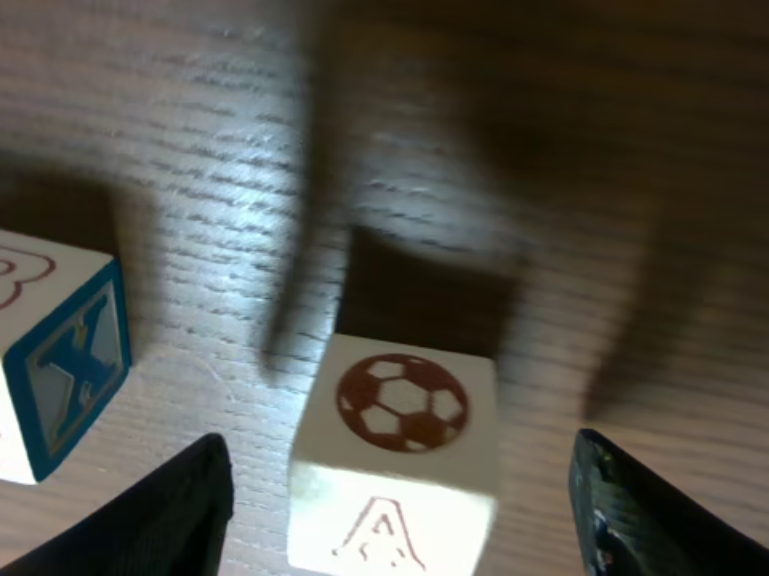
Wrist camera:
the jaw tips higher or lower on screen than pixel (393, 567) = Higher.
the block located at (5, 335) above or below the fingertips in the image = Above.
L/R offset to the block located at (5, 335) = Left: 0.054 meters.
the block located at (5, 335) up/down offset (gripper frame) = Up: 0.035 meters.
